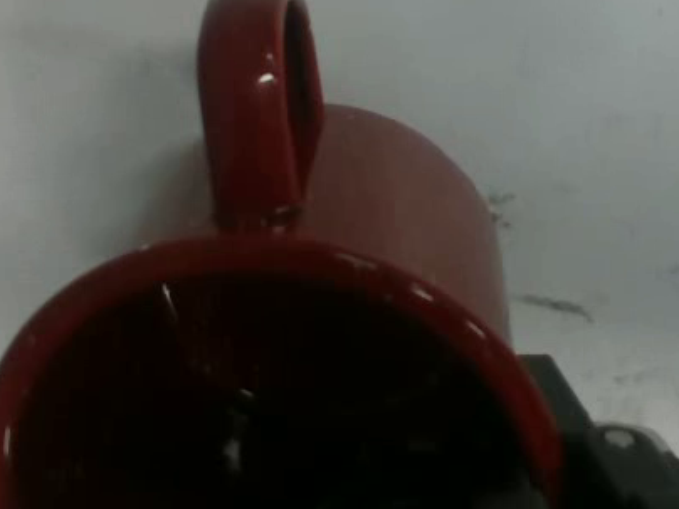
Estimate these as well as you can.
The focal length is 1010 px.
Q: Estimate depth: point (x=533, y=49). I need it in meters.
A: 0.225 meters, roughly.
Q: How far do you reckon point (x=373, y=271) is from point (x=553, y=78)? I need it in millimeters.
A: Looks like 120 millimeters.
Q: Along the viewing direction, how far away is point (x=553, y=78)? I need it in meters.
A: I'd estimate 0.227 meters.
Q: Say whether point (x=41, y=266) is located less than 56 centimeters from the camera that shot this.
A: yes
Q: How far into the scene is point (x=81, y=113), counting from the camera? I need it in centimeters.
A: 24.0 centimeters or so.
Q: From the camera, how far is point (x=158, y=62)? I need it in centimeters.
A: 23.4 centimeters, roughly.
